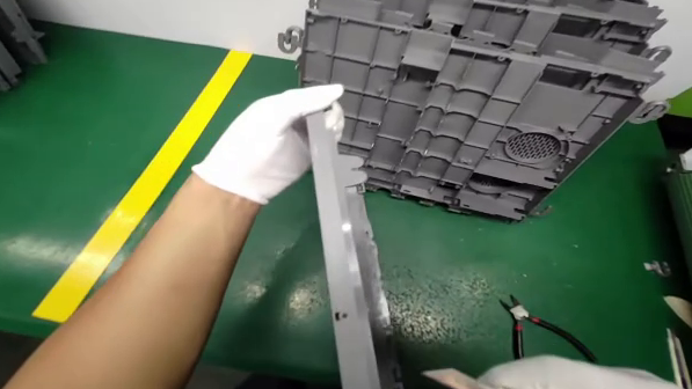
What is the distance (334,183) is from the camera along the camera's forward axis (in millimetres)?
235

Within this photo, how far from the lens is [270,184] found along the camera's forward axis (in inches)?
11.61

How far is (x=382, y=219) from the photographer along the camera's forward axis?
627 mm

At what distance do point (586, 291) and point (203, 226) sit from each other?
2.053ft

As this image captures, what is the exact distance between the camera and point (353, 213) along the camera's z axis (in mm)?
403

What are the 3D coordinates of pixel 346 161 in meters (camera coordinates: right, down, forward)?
(0.000, -0.030, 0.244)

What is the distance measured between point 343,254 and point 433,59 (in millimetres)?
331

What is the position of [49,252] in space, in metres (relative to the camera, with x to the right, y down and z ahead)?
(-0.455, 0.114, 0.613)

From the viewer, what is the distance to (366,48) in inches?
16.45

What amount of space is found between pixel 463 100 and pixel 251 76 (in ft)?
1.653

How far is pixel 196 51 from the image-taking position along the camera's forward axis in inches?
30.58

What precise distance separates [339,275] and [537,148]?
401mm

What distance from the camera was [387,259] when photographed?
611 mm

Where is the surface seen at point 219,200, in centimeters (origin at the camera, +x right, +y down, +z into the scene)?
(-9.2, 0.5, 27.8)

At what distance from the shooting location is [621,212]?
0.690m

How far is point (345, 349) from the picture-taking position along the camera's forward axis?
19.9 centimetres
